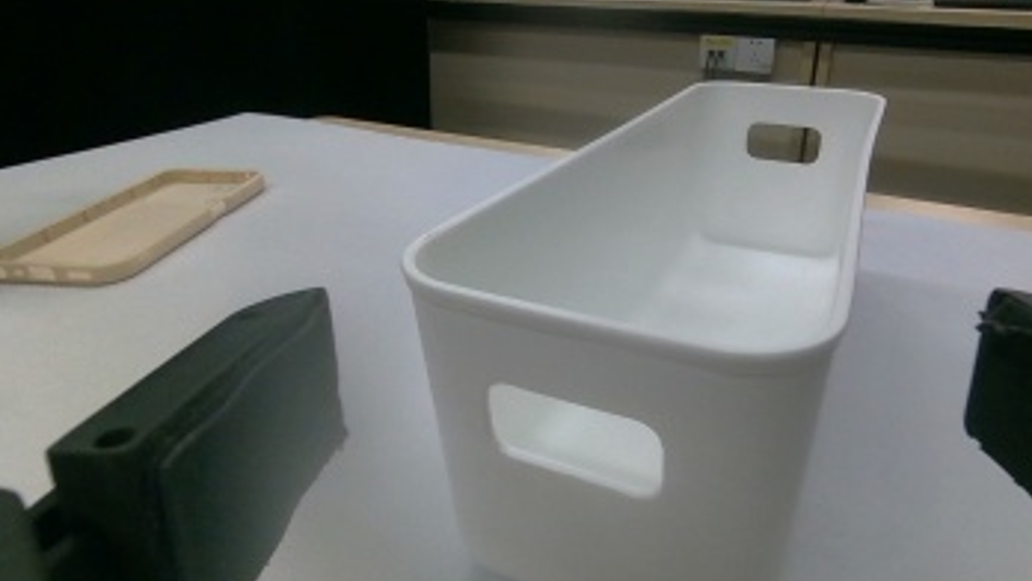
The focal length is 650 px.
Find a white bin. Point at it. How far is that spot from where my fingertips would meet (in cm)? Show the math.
Where the fingertips would meet: at (642, 314), depth ~ 11.2 cm
White bin: at (630, 291), depth ~ 30.5 cm
Forward = object depth - fingertip depth = 30.5 - 11.2 = 19.3 cm
Right of the fingertips ~ 1.0 cm
Down from the fingertips ~ 0.3 cm
Distance = sqrt(forward**2 + right**2 + down**2) = sqrt(19.3**2 + 1.0**2 + 0.3**2) = 19.3 cm
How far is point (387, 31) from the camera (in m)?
1.452
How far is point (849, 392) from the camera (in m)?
0.273
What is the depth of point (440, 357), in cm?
14.6
